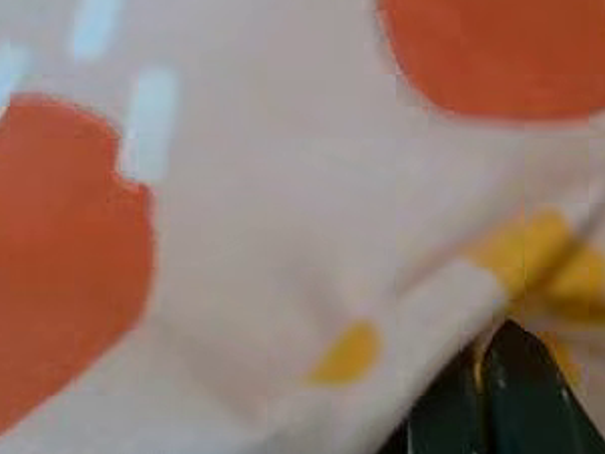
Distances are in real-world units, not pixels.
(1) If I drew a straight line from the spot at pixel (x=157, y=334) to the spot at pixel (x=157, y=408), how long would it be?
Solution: 1.3 cm.
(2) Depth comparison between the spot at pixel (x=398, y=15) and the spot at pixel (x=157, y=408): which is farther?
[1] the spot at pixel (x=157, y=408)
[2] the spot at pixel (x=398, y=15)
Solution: 2
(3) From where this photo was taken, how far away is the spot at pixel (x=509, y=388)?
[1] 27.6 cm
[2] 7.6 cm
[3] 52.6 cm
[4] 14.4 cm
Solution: 2
